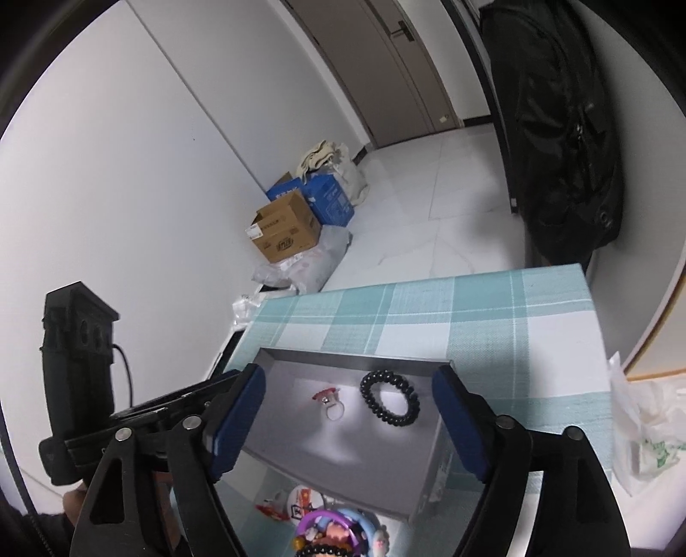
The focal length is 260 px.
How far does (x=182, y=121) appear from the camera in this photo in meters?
0.810

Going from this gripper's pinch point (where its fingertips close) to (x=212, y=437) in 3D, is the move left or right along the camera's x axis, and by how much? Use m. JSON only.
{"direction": "left", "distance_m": 0.042}

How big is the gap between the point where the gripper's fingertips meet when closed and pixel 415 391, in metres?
0.071

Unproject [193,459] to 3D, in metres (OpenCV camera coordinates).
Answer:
(-0.042, 0.044, 0.052)

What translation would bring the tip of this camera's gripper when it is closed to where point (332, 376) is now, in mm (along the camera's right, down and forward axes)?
(-17, 35, 101)

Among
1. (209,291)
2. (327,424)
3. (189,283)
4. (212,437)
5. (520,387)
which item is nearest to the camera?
(212,437)

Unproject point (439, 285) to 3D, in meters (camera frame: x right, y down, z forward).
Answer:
(0.095, -0.013, 0.272)

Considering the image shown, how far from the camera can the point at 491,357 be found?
0.190 meters

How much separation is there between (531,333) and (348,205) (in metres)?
1.340

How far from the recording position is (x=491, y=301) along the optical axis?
224 mm

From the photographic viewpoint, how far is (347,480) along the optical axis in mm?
173

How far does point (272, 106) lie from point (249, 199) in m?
0.711

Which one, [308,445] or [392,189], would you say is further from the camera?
[392,189]

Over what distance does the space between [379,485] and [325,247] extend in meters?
1.032

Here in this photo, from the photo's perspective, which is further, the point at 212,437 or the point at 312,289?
the point at 312,289

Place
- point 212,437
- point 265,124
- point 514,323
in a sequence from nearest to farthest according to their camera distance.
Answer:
1. point 212,437
2. point 514,323
3. point 265,124

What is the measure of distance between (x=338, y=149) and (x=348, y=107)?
1.027 m

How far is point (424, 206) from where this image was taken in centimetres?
117.6

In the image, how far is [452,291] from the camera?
0.843ft

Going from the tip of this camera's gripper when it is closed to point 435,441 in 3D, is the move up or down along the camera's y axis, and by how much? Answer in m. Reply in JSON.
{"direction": "down", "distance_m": 0.037}

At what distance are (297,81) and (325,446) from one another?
7.047 feet

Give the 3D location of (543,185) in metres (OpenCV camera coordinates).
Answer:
(0.268, -0.156, 0.269)

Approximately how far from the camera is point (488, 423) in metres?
0.069

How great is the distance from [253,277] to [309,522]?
1.159 meters

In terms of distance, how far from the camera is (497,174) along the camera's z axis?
1083 millimetres

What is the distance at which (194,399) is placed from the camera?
0.384ft
